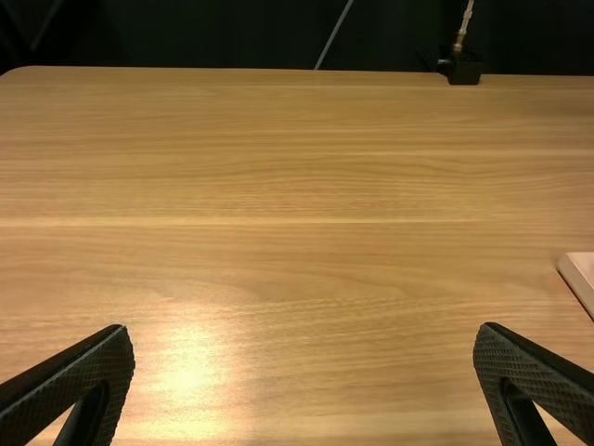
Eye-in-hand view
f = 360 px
- real distance pixel (x=164, y=113) to pixel (x=578, y=341) (cm): 46.3
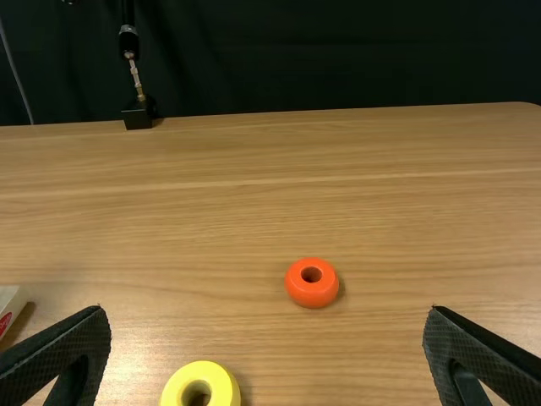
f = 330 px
- real distance pixel (x=217, y=388) to pixel (x=410, y=117) (cm): 51.9
